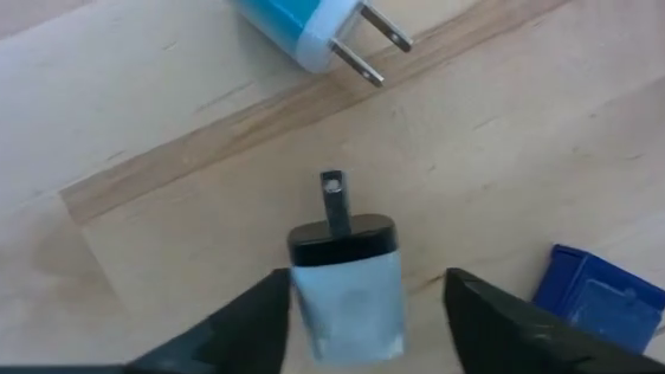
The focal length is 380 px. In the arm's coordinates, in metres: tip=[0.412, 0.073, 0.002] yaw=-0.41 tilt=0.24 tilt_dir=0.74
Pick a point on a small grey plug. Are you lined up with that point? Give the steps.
Small grey plug: at (348, 295)
Spot straight below the gripper: (371, 283)
Error right in the image ~ -0.008 m
Error up in the image ~ 0.001 m
Image right, in the arm's axes = (cos(yaw), sin(yaw)) = (cos(-0.41), sin(-0.41)) = (0.917, -0.399)
Image up, in the arm's axes = (-sin(yaw), cos(yaw)) = (0.399, 0.917)
Move = error right * image right + error up * image up = -0.008 * (0.917, -0.399) + 0.001 * (0.399, 0.917) = (-0.007, 0.004) m
New position = tip + move = (0.412, 0.073) + (-0.007, 0.004) = (0.405, 0.077) m
Distance to move = sqrt((-0.007)**2 + 0.004**2) = 0.008 m
Lined up (within 0.02 m)? 0.008 < 0.02, so yes
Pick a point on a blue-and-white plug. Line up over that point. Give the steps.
Blue-and-white plug: at (308, 24)
Spot straight below the gripper: (371, 283)
Error right in the image ~ -0.017 m
Error up in the image ~ 0.066 m
Image right, in the arm's axes = (cos(yaw), sin(yaw)) = (cos(-0.41), sin(-0.41)) = (0.917, -0.399)
Image up, in the arm's axes = (-sin(yaw), cos(yaw)) = (0.399, 0.917)
Move = error right * image right + error up * image up = -0.017 * (0.917, -0.399) + 0.066 * (0.399, 0.917) = (0.011, 0.067) m
New position = tip + move = (0.412, 0.073) + (0.011, 0.067) = (0.423, 0.140) m
Distance to move = sqrt(0.011**2 + 0.067**2) = 0.068 m
Lined up before the move (within 0.02 m)? 0.068 >= 0.02, so no
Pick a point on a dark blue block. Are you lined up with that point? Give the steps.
Dark blue block: at (599, 295)
Spot straight below the gripper: (371, 283)
Error right in the image ~ 0.071 m
Error up in the image ~ -0.006 m
Image right, in the arm's axes = (cos(yaw), sin(yaw)) = (cos(-0.41), sin(-0.41)) = (0.917, -0.399)
Image up, in the arm's axes = (-sin(yaw), cos(yaw)) = (0.399, 0.917)
Move = error right * image right + error up * image up = 0.071 * (0.917, -0.399) + (-0.006) * (0.399, 0.917) = (0.063, -0.034) m
New position = tip + move = (0.412, 0.073) + (0.063, -0.034) = (0.475, 0.039) m
Distance to move = sqrt(0.063**2 + (-0.034)**2) = 0.072 m
Lined up (within 0.02 m)? 0.072 >= 0.02, so no
